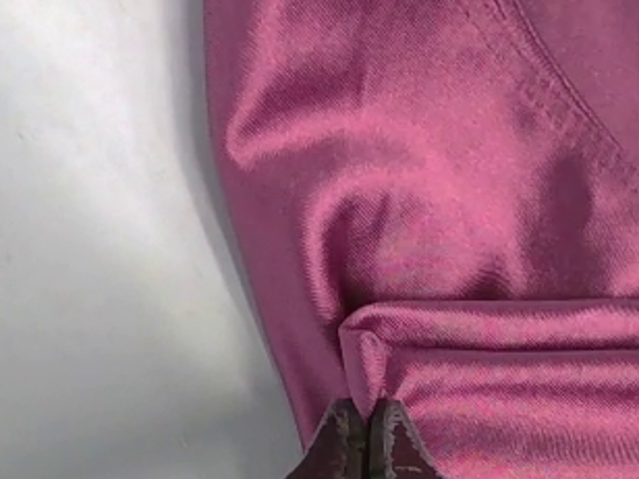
**Is the gap between the camera and the spot at 312,318 smaller than 7 cm? True or false?**
false

**how far away is the spot at 552,36 from the camera in this shot
(in cm) Leave out the unit.**
18.2

**what depth is the spot at 84,343 at
(in cm) Leave out the unit.**
13.9

**From this vantage point, how far off is the spot at 521,283 (cm)? Leave out the unit.**
17.7

**How far is the spot at 110,181 from where the picture was taken (cm)? Leave out the unit.**
14.2

